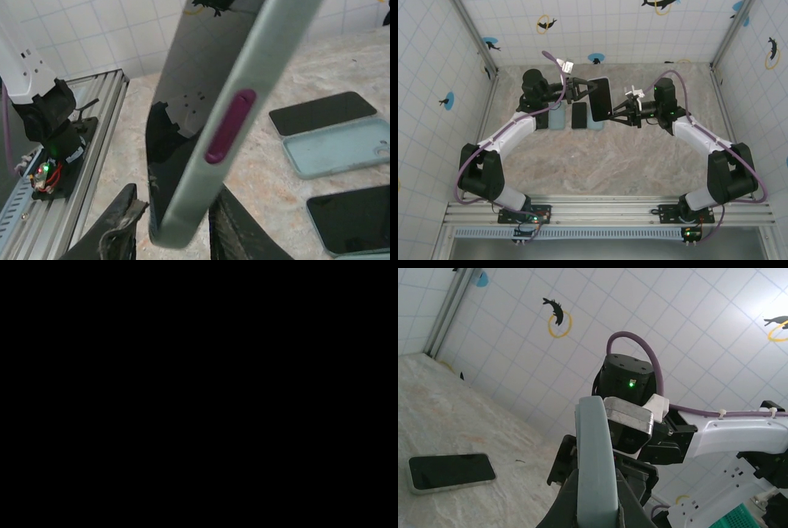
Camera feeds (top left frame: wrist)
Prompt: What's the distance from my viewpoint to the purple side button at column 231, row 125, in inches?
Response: Around 2.6 inches.

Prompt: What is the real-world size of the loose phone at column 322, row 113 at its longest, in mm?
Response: Around 146 millimetres long.

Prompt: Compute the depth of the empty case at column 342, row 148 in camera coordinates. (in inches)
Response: Around 15.6 inches.

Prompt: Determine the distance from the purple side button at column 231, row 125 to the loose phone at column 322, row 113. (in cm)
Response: They're about 44.9 centimetres apart.

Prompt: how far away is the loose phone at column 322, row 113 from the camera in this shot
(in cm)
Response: Its depth is about 45.1 centimetres.

